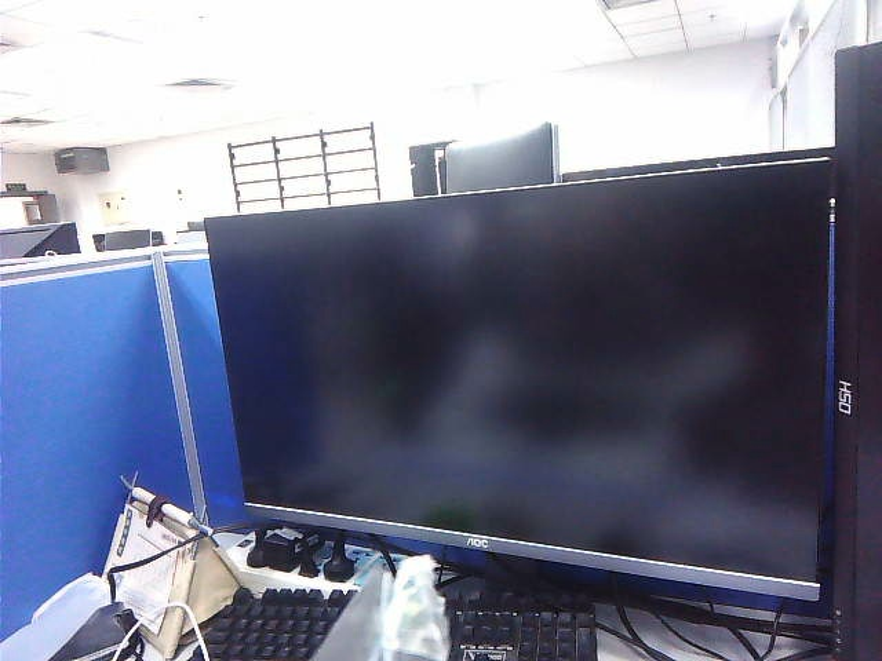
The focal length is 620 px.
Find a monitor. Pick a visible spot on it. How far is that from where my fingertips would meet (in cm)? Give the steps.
Where the fingertips would meet: at (390, 572), depth ≈ 9.6 cm
Monitor: at (538, 373), depth ≈ 59.5 cm
Ahead = object depth - fingertip depth = 59.5 - 9.6 = 49.9 cm
Right of the fingertips ≈ 9.4 cm
Down from the fingertips ≈ 0.6 cm
Distance = √(ahead² + right² + down²) = √(49.9² + 9.4² + 0.6²) = 50.8 cm
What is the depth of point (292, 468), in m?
0.736
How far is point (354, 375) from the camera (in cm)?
67.7
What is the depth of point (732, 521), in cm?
55.2
